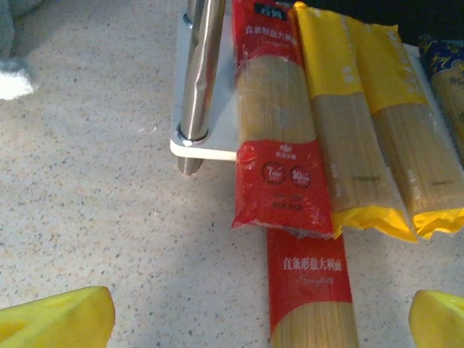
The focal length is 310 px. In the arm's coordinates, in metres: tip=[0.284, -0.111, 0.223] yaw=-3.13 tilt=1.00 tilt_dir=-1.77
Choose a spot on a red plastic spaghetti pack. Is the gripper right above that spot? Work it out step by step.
Red plastic spaghetti pack: pixel (280, 178)
Going straight down, the gripper lands at: (188, 340)
Error right in the image ≈ 0.053 m
Error up in the image ≈ 0.118 m
Image right, in the arm's axes = (cos(yaw), sin(yaw)) = (cos(-3.13), sin(-3.13)) = (-1.000, -0.012)
Image up, in the arm's axes = (-sin(yaw), cos(yaw)) = (0.012, -1.000)
Move = error right × image right + error up × image up = 0.053 × (-1.000, -0.012) + 0.118 × (0.012, -1.000) = (-0.052, -0.119) m
Goal = tip + move = (0.284, -0.111) + (-0.052, -0.119) = (0.232, -0.230) m
Distance to move = √((-0.052)² + (-0.119)²) = 0.130 m
Lined up (within 0.02 m)? 0.130 ≥ 0.02, so no
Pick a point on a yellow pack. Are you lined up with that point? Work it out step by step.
Yellow pack: pixel (364, 194)
Going straight down, the gripper lands at: (188, 340)
Error right in the image ≈ 0.131 m
Error up in the image ≈ 0.115 m
Image right, in the arm's axes = (cos(yaw), sin(yaw)) = (cos(-3.13), sin(-3.13)) = (-1.000, -0.012)
Image up, in the arm's axes = (-sin(yaw), cos(yaw)) = (0.012, -1.000)
Move = error right × image right + error up × image up = 0.131 × (-1.000, -0.012) + 0.115 × (0.012, -1.000) = (-0.130, -0.117) m
Goal = tip + move = (0.284, -0.111) + (-0.130, -0.117) = (0.154, -0.228) m
Distance to move = √((-0.130)² + (-0.117)²) = 0.175 m
Lined up (within 0.02 m)? 0.175 ≥ 0.02, so no
